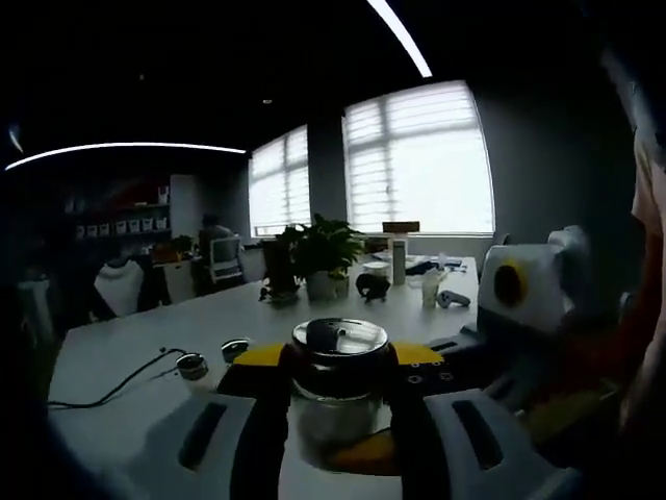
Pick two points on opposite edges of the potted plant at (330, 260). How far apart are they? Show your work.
Real size ≈ 33.3 cm
Endpoints: (314, 223), (345, 294)
Size in pixels = √((345 - 314)² + (294 - 223)²) = 77 px
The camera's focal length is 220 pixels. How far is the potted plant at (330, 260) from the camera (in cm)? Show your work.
Depth = focal length · real size / size in pixels = 220 · 33.3 / 77 = 95.1 cm
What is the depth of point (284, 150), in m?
3.345
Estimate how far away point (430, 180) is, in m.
2.115
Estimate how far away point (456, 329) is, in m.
0.553
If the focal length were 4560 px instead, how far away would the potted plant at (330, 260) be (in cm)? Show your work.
Depth = focal length · real size / size in pixels = 4560 · 33.3 / 77 = 1972.1 cm
